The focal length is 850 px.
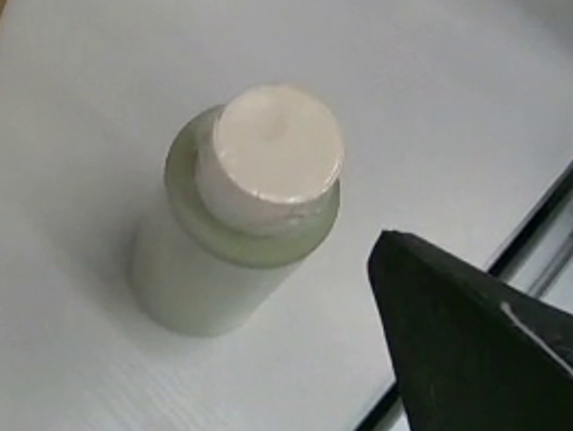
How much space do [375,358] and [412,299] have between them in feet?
1.043

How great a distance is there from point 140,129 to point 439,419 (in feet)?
1.150

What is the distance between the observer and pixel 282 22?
1.665 ft

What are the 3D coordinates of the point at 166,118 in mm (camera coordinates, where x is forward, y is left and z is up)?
(463, 66, 53)

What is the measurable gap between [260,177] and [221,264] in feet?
0.154

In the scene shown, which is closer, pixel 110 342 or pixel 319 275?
pixel 110 342

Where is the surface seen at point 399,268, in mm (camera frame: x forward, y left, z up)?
(146, -18, -9)

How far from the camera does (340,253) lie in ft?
1.523

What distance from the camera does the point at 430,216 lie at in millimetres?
488

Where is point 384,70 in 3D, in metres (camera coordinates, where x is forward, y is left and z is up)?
(0.516, -0.057, 0.087)

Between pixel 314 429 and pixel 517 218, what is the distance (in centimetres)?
17.2

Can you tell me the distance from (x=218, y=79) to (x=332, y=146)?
194mm

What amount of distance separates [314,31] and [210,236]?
0.235 metres

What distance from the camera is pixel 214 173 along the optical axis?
0.964ft

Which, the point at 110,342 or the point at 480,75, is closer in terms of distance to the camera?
the point at 110,342

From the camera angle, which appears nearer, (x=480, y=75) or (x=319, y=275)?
(x=319, y=275)

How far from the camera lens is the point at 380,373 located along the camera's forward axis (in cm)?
44.7

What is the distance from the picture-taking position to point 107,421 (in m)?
0.398

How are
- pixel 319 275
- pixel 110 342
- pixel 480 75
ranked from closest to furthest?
pixel 110 342, pixel 319 275, pixel 480 75

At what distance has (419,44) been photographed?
0.530m

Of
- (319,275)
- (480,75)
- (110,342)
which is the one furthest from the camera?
(480,75)

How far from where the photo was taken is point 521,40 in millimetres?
554

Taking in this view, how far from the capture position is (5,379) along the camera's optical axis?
0.389 m
